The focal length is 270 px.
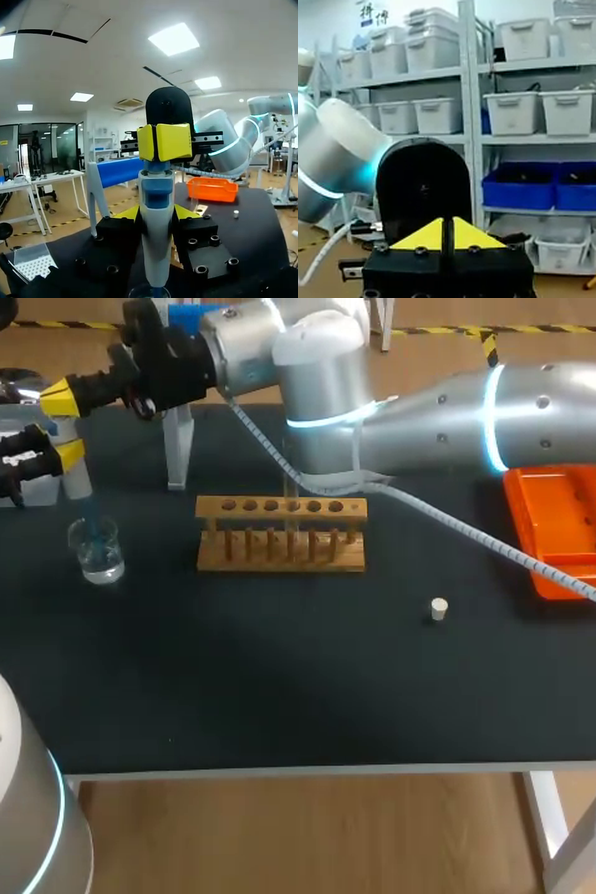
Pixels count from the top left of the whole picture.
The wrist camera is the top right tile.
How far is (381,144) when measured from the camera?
33.4 centimetres

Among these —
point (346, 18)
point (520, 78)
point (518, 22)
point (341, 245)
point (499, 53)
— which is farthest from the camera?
point (346, 18)

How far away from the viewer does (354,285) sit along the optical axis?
1618mm

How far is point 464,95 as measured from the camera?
1.604 m

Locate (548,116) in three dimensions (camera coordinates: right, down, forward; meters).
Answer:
(0.530, -0.166, 1.350)

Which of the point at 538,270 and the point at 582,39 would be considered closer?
the point at 582,39

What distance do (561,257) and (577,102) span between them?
0.882 metres

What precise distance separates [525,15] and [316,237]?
267.0 centimetres

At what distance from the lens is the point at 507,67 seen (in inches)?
57.45

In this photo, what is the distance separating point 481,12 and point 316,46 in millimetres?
1452

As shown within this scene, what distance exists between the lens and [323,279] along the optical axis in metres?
1.653

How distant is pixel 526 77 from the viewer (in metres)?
1.843

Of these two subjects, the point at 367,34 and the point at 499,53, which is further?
the point at 367,34

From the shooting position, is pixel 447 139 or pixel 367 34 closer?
pixel 447 139

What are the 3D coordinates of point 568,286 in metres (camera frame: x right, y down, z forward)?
(0.738, 0.873, 1.422)

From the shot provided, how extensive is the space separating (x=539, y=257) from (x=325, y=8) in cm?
334.3

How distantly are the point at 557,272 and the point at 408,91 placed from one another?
181.2 cm

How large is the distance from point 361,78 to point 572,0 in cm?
172.1

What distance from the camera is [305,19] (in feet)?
9.686

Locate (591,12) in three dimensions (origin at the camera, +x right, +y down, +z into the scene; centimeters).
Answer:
(107.1, -98.2, 162.6)

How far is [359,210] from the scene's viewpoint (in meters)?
2.188

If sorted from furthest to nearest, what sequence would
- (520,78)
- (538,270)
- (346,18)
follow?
(346,18), (520,78), (538,270)

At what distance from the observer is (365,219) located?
217.9cm
